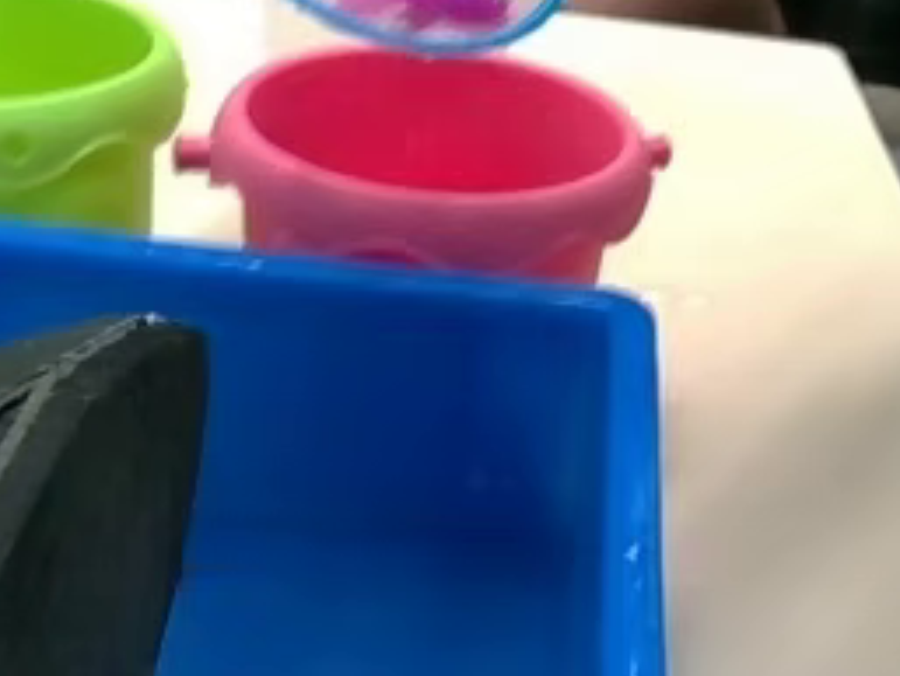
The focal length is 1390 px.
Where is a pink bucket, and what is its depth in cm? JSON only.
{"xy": [464, 162], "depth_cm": 41.4}
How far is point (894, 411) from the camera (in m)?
0.457
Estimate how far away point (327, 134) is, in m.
0.401
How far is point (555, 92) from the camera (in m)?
0.400
